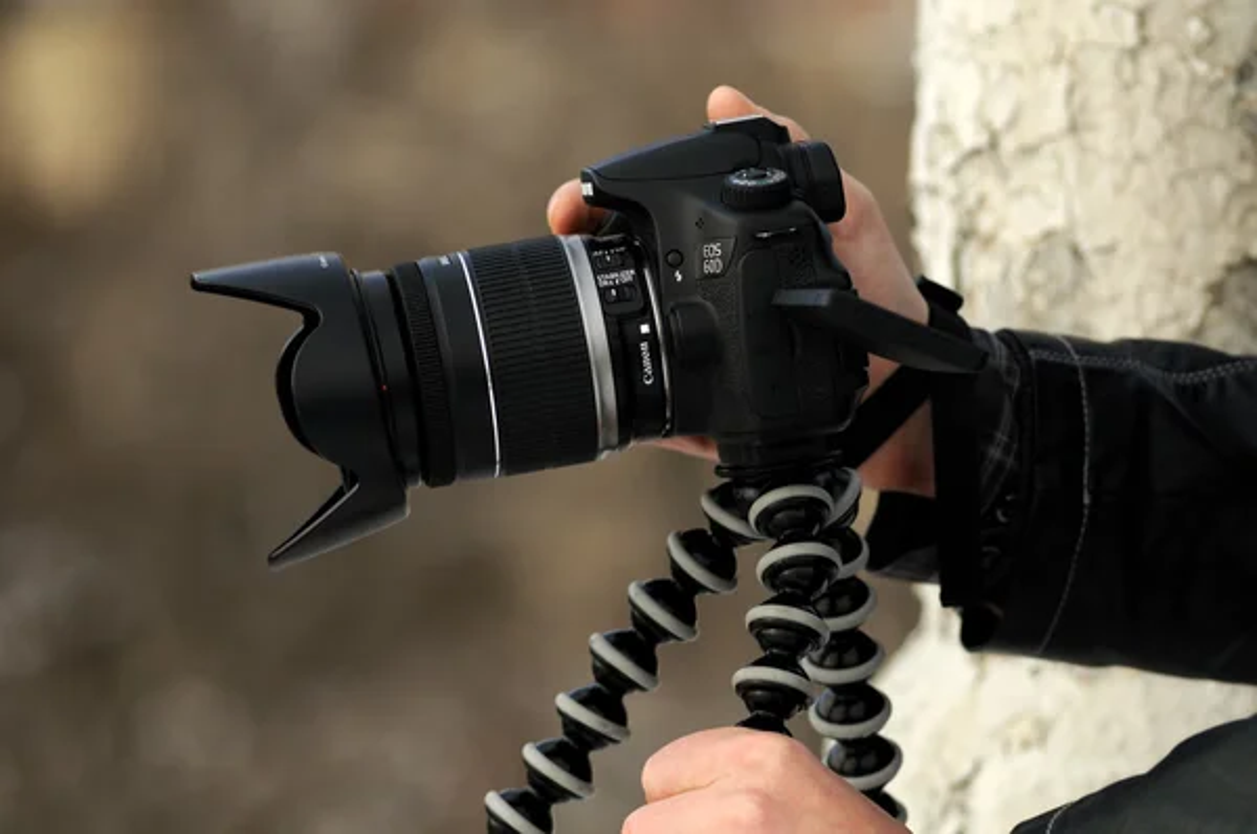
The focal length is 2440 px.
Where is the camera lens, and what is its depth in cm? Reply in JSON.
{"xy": [461, 367], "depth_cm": 78.9}
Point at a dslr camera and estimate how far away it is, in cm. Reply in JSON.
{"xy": [589, 336], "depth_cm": 79.2}
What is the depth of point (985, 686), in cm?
113.9
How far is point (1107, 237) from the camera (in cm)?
107.3
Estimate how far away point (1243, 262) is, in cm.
106.2
